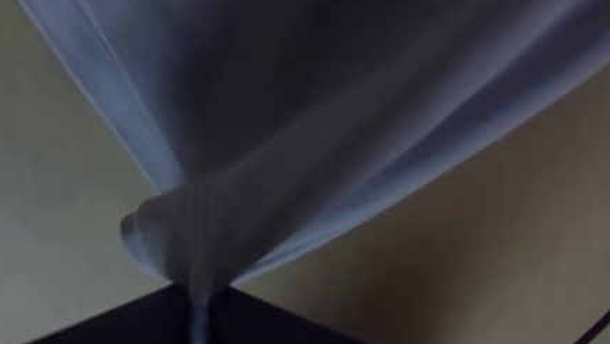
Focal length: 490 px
| larger camera distance the point at (390, 209) or the point at (75, 311) | the point at (390, 209) |
| dist the point at (213, 21) to the point at (21, 327) | 0.129 meters |
| farther from lens, the point at (21, 327) or the point at (275, 322) | the point at (21, 327) |
| the point at (606, 259) depth beyond the point at (213, 21) | 0.111 meters |
